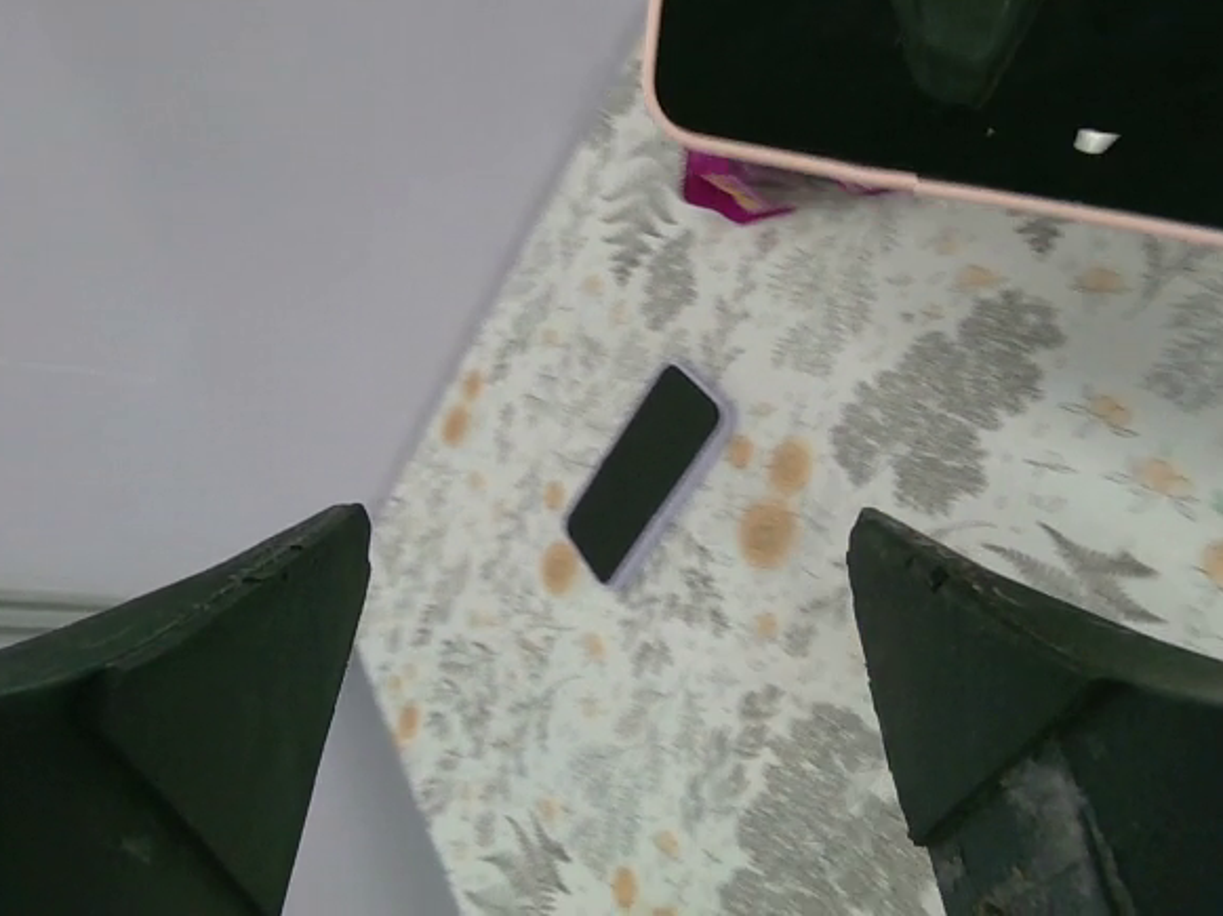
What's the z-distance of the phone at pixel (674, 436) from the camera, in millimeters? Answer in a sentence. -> The estimated depth of the phone at pixel (674, 436) from the camera is 532 mm.
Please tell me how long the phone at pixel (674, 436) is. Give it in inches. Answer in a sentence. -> Measured end to end, the phone at pixel (674, 436) is approximately 5.9 in.
